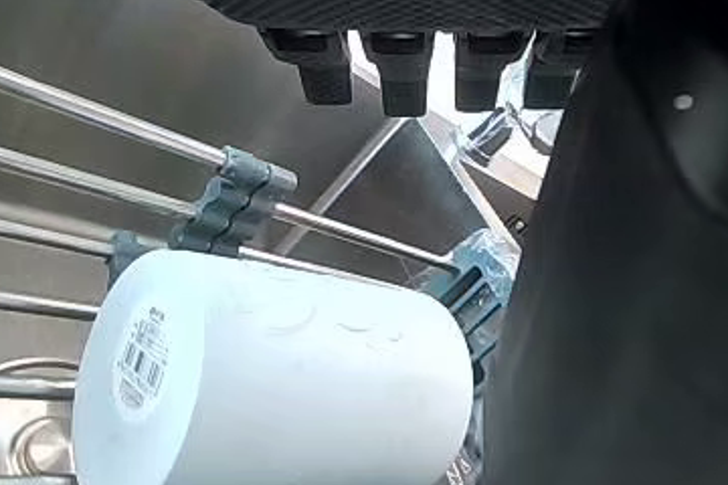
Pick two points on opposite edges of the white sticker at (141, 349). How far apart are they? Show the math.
True size ≈ 3.1 cm
Endpoints: (141, 308), (141, 417)
Size in the image = 417 - 308 = 109 px
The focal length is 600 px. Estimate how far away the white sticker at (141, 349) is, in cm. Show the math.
Distance from the camera = focal length × true size / size in the image = 600 × 3.1 / 109 = 17.1 cm
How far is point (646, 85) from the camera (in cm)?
5.2
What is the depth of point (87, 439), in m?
0.19
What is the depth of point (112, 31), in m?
0.34
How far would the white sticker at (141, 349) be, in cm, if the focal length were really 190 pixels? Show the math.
Distance from the camera = focal length × true size / size in the image = 190 × 3.1 / 109 = 5.4 cm
